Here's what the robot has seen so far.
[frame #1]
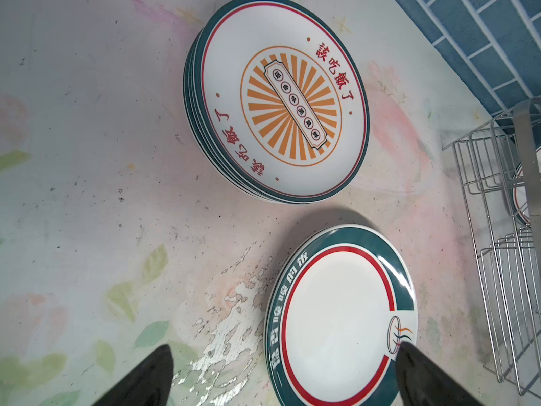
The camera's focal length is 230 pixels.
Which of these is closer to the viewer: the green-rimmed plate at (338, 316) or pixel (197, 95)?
pixel (197, 95)
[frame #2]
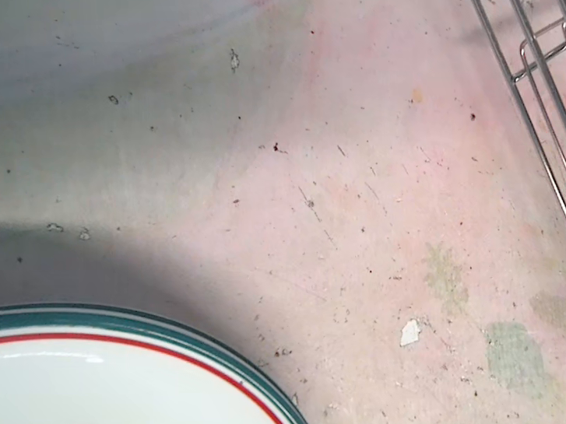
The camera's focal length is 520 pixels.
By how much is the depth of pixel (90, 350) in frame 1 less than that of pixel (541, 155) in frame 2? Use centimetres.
9.3
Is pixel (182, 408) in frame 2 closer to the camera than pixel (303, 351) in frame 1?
yes
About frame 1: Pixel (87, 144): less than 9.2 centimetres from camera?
no
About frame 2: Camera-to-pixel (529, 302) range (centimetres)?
25.7
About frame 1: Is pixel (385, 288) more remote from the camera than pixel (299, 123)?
yes
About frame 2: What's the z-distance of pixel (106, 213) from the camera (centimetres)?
21.4
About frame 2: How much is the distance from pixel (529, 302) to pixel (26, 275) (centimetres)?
22.3
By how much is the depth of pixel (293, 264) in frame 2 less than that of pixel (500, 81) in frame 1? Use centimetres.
20.1
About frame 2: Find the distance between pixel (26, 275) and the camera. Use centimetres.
20.8
